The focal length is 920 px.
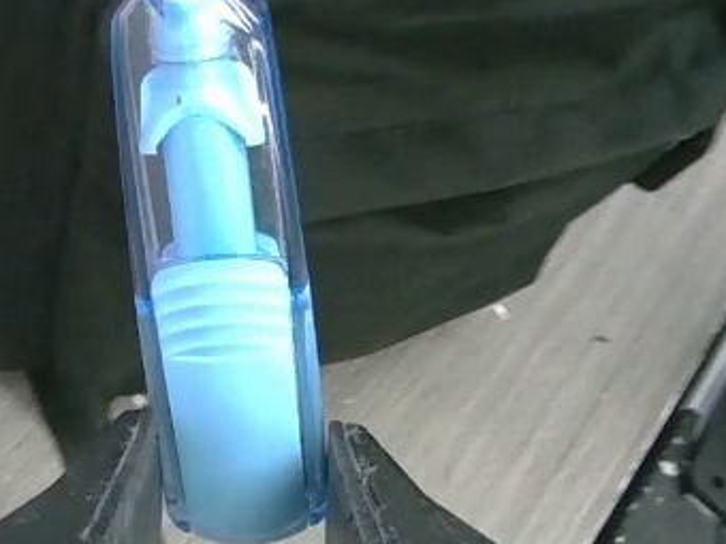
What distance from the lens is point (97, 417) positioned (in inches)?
12.80

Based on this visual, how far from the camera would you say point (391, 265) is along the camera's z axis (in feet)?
0.93

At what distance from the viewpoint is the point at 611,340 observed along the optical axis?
0.48 meters

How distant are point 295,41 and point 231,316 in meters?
0.12

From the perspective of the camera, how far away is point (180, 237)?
123 millimetres

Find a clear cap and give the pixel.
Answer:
(221, 261)

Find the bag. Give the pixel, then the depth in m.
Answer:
(376, 43), 0.240 m

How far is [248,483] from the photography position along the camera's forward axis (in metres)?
0.14

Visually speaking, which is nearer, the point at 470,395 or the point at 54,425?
the point at 54,425

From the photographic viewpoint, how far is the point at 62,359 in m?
0.29

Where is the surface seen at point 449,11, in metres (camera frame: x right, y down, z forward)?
(0.021, -0.066, 0.242)

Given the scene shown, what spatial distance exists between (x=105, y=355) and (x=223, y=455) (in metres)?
0.17

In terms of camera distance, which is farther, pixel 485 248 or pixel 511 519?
pixel 511 519

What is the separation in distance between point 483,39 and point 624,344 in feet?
0.88

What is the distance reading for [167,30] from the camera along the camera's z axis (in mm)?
115

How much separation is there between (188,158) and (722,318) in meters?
0.46

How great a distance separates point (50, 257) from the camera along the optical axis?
0.833 feet

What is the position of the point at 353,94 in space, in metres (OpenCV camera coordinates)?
(-0.004, -0.046, 0.247)

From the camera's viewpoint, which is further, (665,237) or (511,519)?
(665,237)
